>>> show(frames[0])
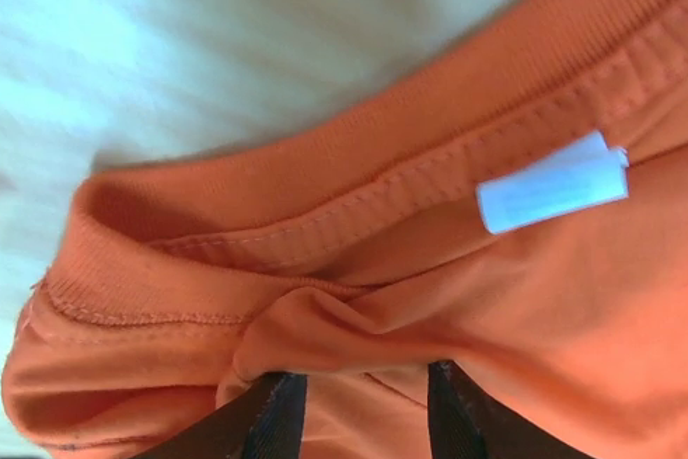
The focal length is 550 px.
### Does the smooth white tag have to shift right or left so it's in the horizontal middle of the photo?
left

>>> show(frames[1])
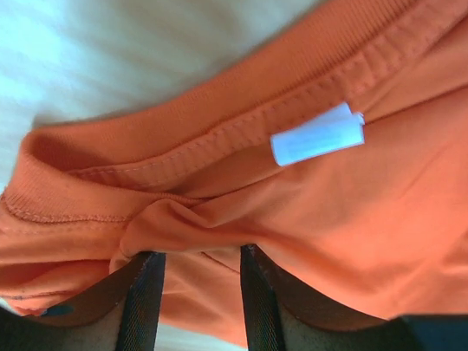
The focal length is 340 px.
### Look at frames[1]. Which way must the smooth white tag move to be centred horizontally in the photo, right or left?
left

